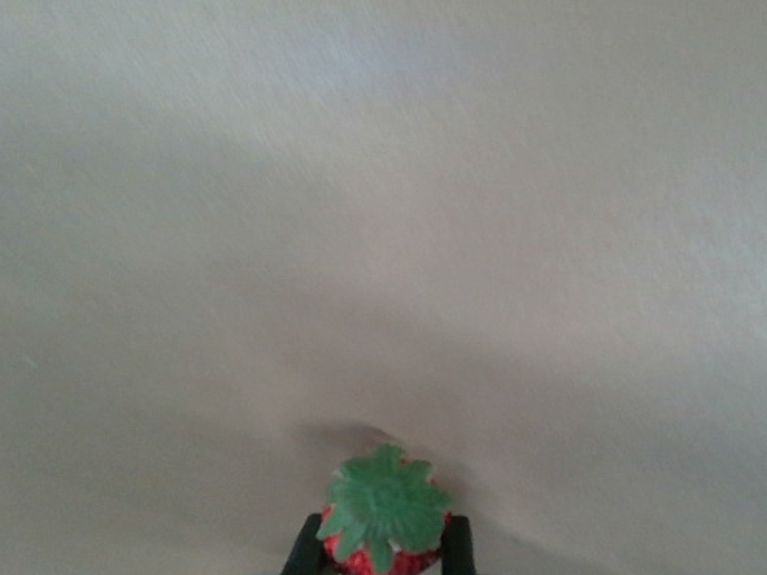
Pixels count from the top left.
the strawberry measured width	29 mm
